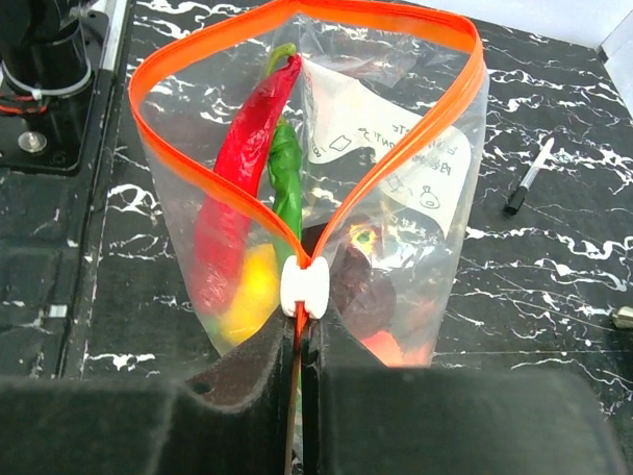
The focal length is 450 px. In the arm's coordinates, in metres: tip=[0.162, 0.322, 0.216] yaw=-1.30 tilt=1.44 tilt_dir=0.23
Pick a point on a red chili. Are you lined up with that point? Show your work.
Red chili: at (246, 173)
Where the gripper would land if it went straight down: (229, 423)
Offset right in the picture ≈ -0.025 m (as if seen from straight overhead; perspective puts the point's pixel right of the landing spot)
Offset up in the picture ≈ 0.034 m
Picture right, in the arm's axes = (cos(yaw), sin(yaw)) = (cos(-1.30), sin(-1.30)) = (0.267, -0.964)
Picture up, in the arm's axes = (-sin(yaw), cos(yaw)) = (0.964, 0.267)
Move = offset right * picture right + offset up * picture up = -0.025 * (0.267, -0.964) + 0.034 * (0.964, 0.267) = (0.026, 0.033) m
New position = tip + move = (0.162, 0.322) + (0.026, 0.033) = (0.188, 0.355) m
Distance to move = sqrt(0.026^2 + 0.033^2) = 0.042 m
Lined up (within 0.02 m)? 0.042 >= 0.02, so no
